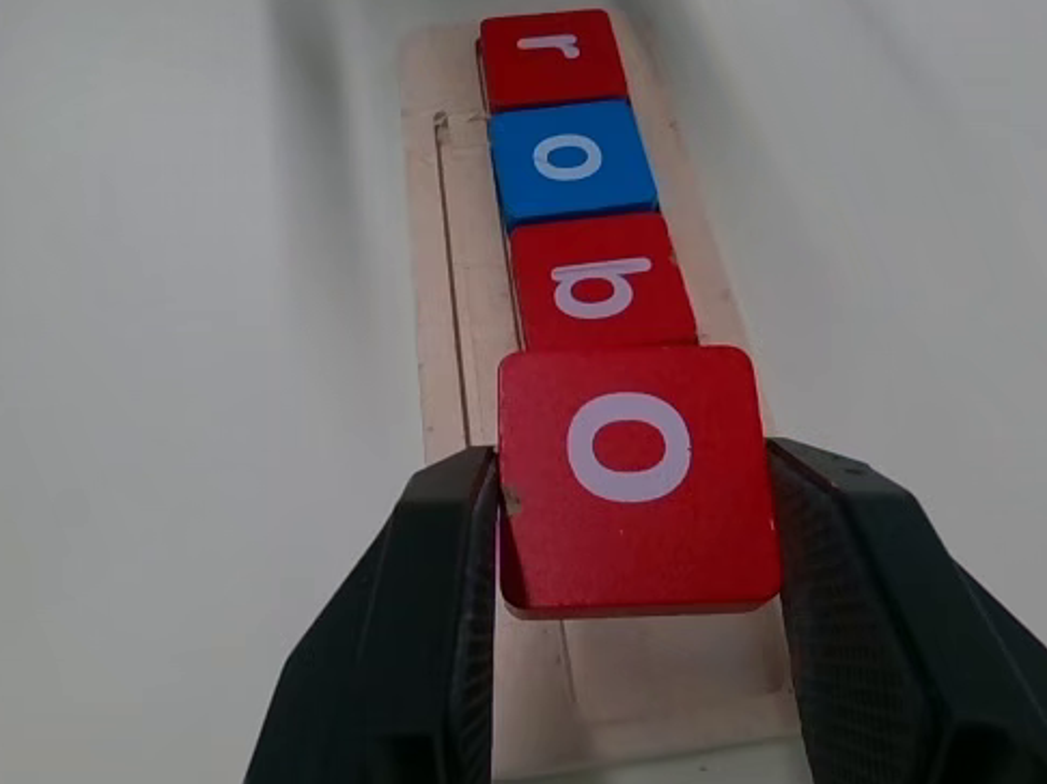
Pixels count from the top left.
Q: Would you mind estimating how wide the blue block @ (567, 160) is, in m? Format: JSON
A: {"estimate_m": 0.031}
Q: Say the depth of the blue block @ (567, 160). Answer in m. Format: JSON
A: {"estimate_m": 0.177}
